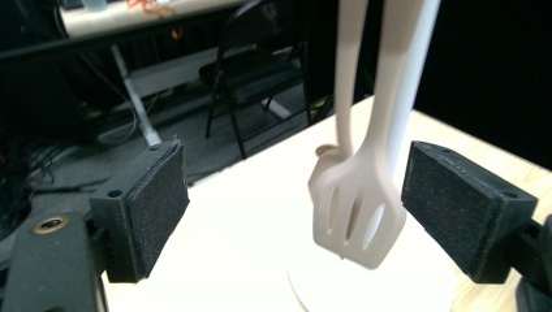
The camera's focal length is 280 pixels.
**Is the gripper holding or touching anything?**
No, its two jaws are open and do not appear to be gripping anything.

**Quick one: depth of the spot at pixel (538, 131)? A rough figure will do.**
Roughly 108 cm

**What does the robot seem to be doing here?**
Reaching for a kitchen utensil

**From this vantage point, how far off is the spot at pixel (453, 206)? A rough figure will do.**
Roughly 8 cm

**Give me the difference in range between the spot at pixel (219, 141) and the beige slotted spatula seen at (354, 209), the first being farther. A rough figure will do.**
Roughly 145 cm

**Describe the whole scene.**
Pale kitchen utensils, including a slotted spatula, are upright above a brightly lit light-coloured table, between two dark gripper jaws. Behind the table are a black folding chair, another table, and some cables on a dark floor.

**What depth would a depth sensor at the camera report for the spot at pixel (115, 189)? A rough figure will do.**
Roughly 7 cm

